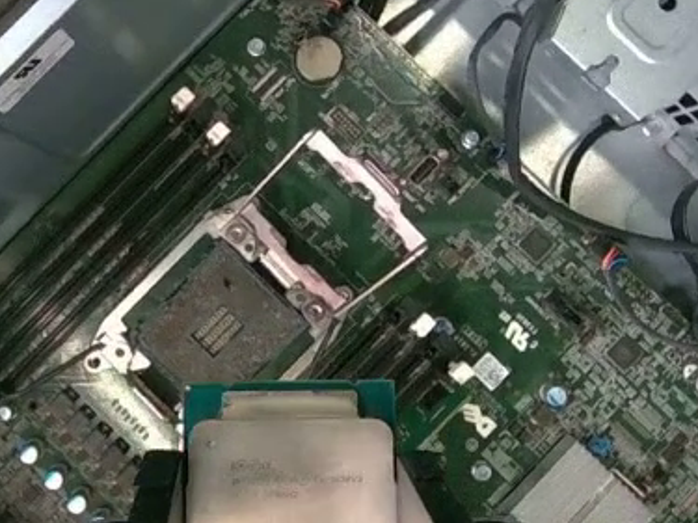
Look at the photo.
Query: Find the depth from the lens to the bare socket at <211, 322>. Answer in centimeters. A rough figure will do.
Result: About 31 centimeters.
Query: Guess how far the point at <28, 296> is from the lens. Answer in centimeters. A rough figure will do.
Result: Close to 30 centimeters.
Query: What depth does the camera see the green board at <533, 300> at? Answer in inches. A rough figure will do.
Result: 13 inches.
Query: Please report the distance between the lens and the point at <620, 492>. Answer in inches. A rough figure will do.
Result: I'd estimate 13 inches.
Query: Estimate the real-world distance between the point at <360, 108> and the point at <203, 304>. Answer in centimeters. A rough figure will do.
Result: Roughly 11 centimeters.
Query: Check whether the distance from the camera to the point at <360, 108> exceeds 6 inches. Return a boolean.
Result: true
